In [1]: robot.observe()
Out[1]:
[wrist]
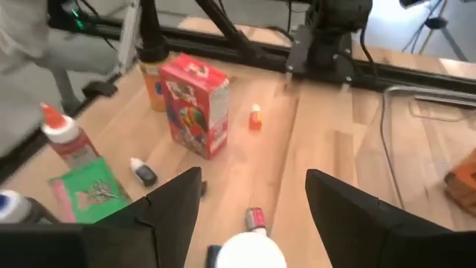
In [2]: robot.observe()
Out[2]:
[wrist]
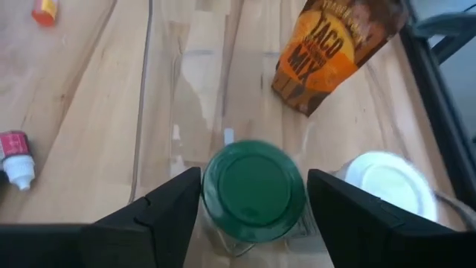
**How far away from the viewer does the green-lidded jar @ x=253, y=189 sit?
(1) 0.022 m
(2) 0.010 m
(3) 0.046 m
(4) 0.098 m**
4

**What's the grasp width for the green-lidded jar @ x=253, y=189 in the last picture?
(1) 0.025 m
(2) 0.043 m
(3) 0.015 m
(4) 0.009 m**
2

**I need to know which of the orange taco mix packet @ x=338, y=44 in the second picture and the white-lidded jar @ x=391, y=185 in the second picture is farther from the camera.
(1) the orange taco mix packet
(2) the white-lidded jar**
1

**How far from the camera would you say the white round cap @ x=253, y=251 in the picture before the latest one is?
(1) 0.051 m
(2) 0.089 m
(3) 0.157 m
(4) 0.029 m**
3

